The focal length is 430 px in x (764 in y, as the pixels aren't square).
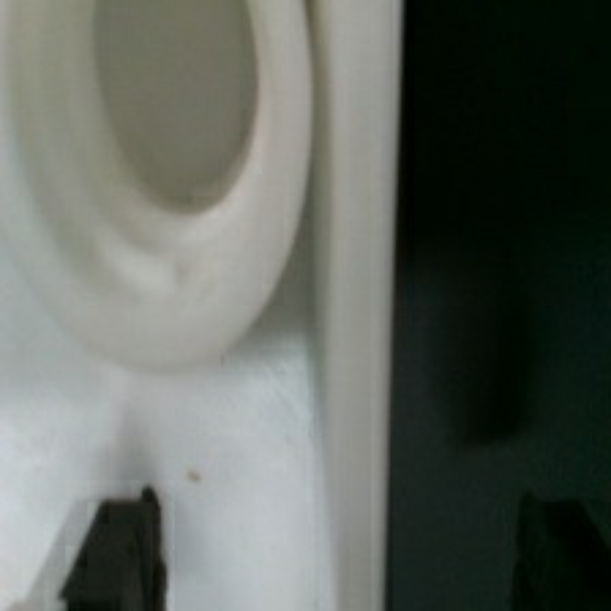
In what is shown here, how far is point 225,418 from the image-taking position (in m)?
0.096

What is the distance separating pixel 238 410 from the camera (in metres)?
0.095

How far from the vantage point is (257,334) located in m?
0.092

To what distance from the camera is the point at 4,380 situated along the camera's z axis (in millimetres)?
89

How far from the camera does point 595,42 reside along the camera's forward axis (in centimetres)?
8.6

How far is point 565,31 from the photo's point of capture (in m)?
0.085

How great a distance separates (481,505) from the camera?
10.8 centimetres
